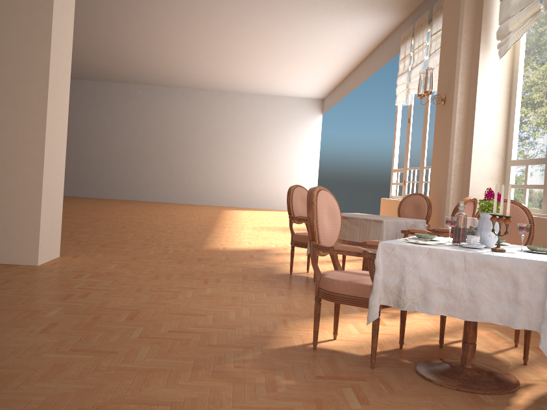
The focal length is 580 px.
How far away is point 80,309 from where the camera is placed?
12.7 feet

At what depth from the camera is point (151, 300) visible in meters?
4.30

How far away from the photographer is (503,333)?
3993 mm

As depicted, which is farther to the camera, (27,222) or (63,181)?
(63,181)

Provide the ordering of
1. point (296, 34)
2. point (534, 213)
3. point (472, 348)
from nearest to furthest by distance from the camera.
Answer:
point (472, 348), point (534, 213), point (296, 34)

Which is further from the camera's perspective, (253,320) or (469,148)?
(469,148)

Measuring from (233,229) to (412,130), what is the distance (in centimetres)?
384

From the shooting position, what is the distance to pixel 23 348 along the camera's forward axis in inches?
116

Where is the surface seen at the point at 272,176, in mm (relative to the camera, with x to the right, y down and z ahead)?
(-21, -1015, 20193)

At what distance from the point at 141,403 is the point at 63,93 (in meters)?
4.30

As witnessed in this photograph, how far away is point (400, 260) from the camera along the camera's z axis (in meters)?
2.76

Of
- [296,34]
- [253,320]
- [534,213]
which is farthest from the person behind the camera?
[296,34]

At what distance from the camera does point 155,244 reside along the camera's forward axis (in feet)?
25.3

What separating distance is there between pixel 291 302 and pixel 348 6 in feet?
21.9

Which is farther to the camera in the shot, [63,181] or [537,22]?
[63,181]

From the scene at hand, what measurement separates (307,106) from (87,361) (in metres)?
18.0

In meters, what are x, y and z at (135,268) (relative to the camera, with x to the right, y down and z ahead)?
(-1.35, 0.62, 5.66)

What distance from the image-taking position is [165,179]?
1999 centimetres

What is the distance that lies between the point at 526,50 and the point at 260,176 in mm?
15008

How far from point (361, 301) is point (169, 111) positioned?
17.8 m

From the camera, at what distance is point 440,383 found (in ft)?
9.21

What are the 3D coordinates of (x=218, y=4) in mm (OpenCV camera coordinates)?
(-957, -3528, 10068)

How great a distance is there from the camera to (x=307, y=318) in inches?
159
